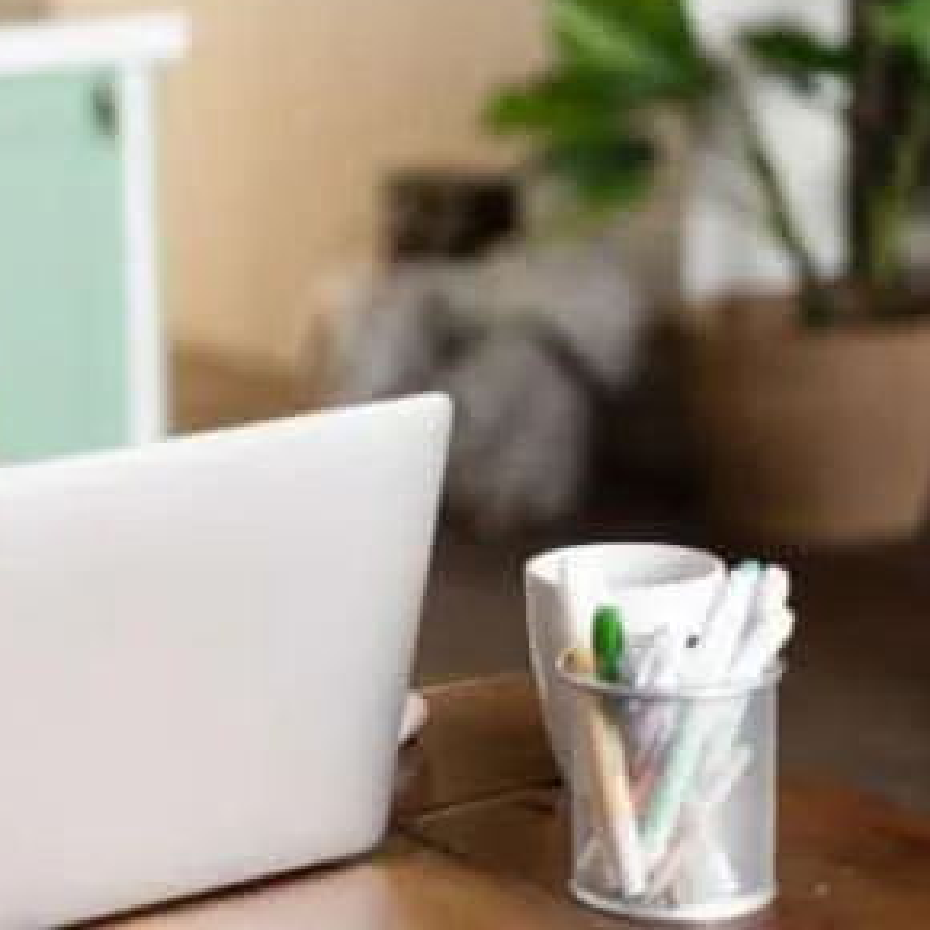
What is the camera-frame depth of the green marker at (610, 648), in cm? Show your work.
Edge pixels: (609, 605), (608, 681)
Actual size parallel to the image plane: about 3.0 cm
Size in the image = sqrt((609 - 608)^2 + (681 - 605)^2) = 76 px
Focal length: about 5040 px
Depth = focal length * actual size / size in the image = 5040 * 3.0 / 76 = 198.9 cm
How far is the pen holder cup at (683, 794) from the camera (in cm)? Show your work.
Edge pixels: (668, 691), (668, 923)
Actual size parallel to the image plane: about 9.2 cm
Size in the image = 923 - 691 = 232 px
Depth = focal length * actual size / size in the image = 5040 * 9.2 / 232 = 199.9 cm
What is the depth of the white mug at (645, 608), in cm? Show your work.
Edge pixels: (724, 562), (548, 744)
Actual size parallel to the image plane: about 10.4 cm
Size in the image = sqrt((724 - 548)^2 + (744 - 562)^2) = 253 px
Depth = focal length * actual size / size in the image = 5040 * 10.4 / 253 = 207.2 cm
